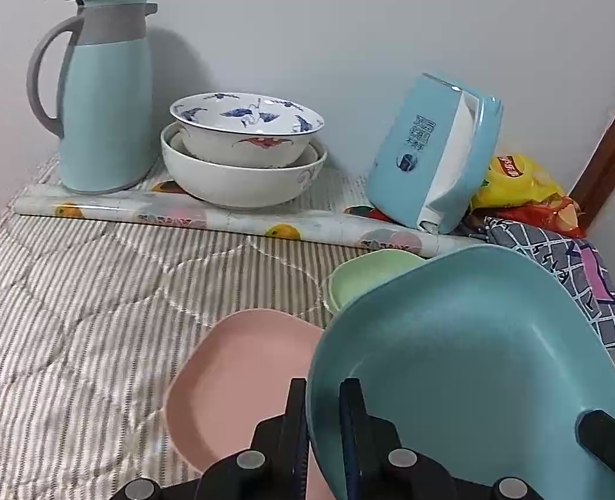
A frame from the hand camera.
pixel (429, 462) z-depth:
6.9 centimeters
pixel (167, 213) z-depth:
36.0 centimeters
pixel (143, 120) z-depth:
38.4 centimeters
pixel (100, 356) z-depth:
24.4 centimeters
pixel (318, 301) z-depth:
34.1 centimeters
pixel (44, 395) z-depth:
20.4 centimeters
